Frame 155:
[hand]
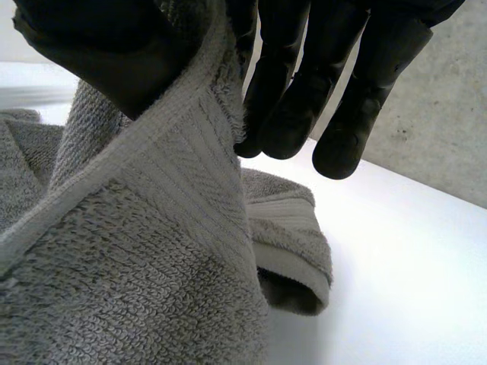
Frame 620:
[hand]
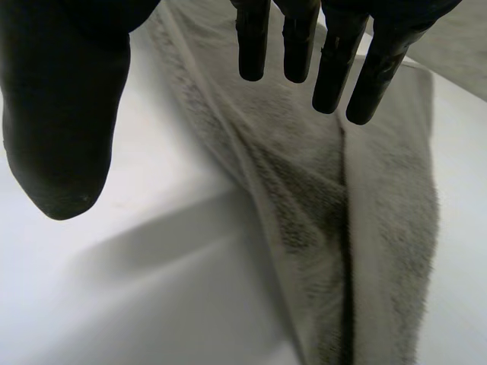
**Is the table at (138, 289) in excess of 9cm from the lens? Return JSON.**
{"result": true}

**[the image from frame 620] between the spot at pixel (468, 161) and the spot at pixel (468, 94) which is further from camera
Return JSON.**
{"result": "spot at pixel (468, 94)"}

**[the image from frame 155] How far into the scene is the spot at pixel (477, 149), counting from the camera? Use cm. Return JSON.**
{"result_cm": 50.2}

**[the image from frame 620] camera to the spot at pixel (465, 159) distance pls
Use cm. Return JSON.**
{"result_cm": 38.3}

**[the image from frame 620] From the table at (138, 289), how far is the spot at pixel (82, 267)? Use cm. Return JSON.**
{"result_cm": 4.4}

